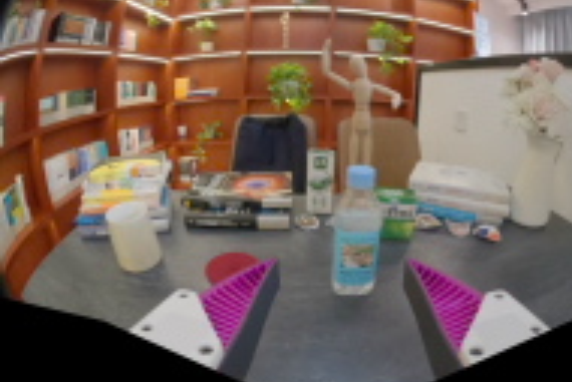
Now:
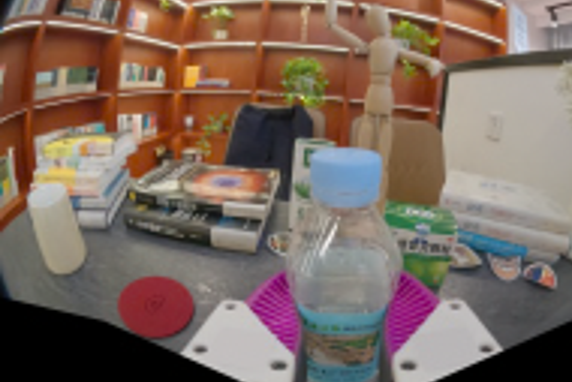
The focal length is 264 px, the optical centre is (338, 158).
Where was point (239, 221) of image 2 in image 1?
[274, 210]
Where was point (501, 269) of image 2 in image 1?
[456, 229]
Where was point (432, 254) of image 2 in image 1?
[401, 217]
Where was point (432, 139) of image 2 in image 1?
[408, 135]
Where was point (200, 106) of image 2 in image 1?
[191, 116]
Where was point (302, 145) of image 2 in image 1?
[312, 155]
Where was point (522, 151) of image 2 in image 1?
[483, 140]
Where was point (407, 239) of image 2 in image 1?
[385, 208]
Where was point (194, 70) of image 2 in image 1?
[183, 82]
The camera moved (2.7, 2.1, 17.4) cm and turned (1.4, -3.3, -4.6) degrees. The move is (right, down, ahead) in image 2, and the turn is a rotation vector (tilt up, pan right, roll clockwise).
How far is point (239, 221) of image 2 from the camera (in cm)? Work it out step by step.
In image 1: (274, 210)
Lens distortion: too large to triangulate
Depth by eye ≈ 32.2 cm
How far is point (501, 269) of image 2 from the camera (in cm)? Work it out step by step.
In image 1: (456, 229)
Lens distortion: too large to triangulate
Depth by eye ≈ 28.1 cm
